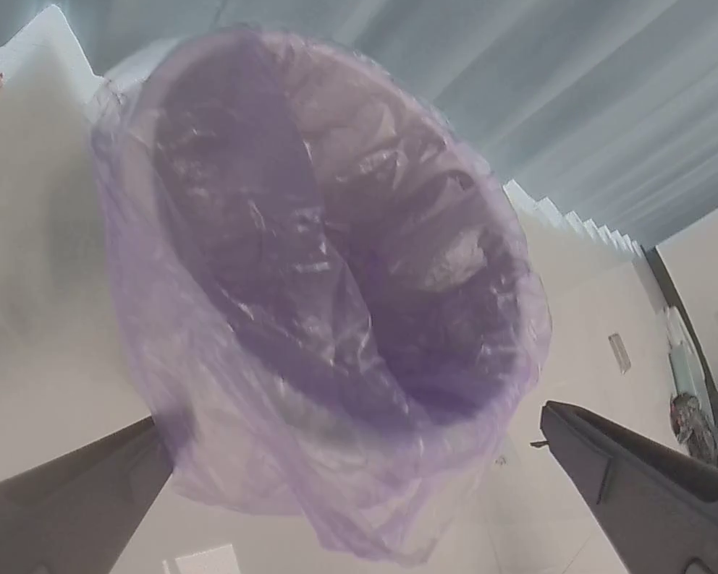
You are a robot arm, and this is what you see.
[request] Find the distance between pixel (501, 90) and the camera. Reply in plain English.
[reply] The camera sees pixel (501, 90) at a depth of 52.3 cm.
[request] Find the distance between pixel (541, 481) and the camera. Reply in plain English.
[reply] The estimated depth of pixel (541, 481) from the camera is 53.3 cm.
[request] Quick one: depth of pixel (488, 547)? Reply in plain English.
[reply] Pixel (488, 547) is at a depth of 42.0 cm.
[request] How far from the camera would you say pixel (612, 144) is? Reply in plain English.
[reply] From the lens, pixel (612, 144) is about 74.6 cm away.
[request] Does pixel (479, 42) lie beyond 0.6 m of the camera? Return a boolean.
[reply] false
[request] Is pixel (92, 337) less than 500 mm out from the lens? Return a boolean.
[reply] true
